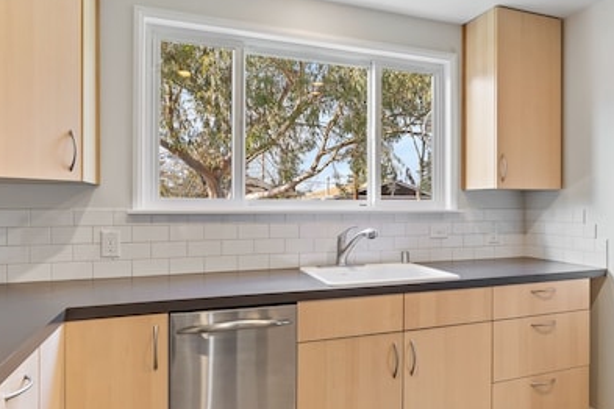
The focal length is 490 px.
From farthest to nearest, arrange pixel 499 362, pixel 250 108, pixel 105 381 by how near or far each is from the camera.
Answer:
pixel 250 108
pixel 499 362
pixel 105 381

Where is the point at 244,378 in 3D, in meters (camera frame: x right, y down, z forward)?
(-0.22, 0.64, 1.86)

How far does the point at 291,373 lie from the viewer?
1.91 metres

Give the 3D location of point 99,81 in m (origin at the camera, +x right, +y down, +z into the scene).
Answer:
(-0.89, -0.53, 2.33)

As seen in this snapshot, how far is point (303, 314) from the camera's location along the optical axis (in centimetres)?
192

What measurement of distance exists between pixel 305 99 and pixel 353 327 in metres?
1.31

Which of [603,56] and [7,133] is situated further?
[603,56]

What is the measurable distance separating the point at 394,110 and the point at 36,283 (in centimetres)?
193

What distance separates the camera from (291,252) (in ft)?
8.38

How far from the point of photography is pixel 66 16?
200 centimetres

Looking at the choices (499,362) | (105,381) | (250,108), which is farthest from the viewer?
(250,108)

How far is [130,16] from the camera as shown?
2.36 m

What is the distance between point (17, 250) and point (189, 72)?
108 cm

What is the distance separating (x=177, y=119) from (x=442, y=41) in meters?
1.53

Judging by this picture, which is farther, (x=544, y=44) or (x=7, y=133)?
(x=544, y=44)

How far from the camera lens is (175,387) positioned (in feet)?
5.95

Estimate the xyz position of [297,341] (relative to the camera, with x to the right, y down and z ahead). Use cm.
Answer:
(-3, 52, 191)

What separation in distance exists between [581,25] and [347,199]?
1614 millimetres

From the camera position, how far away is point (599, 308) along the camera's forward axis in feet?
7.83

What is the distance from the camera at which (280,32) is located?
253cm

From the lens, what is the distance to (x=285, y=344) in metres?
1.90

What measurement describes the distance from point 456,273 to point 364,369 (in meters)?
0.65
